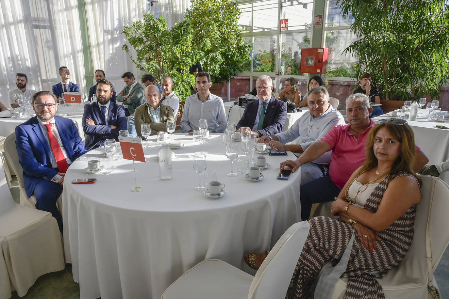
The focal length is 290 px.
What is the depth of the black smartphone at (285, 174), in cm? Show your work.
Opposite edges: (277, 178), (291, 170)
Real size across the view ≈ 11.1 cm
Apparent size = sqrt((291 - 277)^2 + (178 - 170)^2) = 16 px
Distance = focal length * real size / apparent size = 290 * 11.1 / 16 = 201.2 cm
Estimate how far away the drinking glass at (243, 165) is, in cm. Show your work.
Opposite edges: (243, 155), (243, 174)
Real size across the view ≈ 13.0 cm
Apparent size = 174 - 155 = 19 px
Distance = focal length * real size / apparent size = 290 * 13.0 / 19 = 198.4 cm
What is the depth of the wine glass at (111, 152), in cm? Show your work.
Opposite edges: (111, 138), (111, 168)
Real size across the view ≈ 21.8 cm
Apparent size = 168 - 138 = 30 px
Distance = focal length * real size / apparent size = 290 * 21.8 / 30 = 210.7 cm
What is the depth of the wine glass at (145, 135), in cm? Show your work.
Opposite edges: (146, 123), (146, 149)
Real size across the view ≈ 23.5 cm
Apparent size = 149 - 123 = 26 px
Distance = focal length * real size / apparent size = 290 * 23.5 / 26 = 262.1 cm
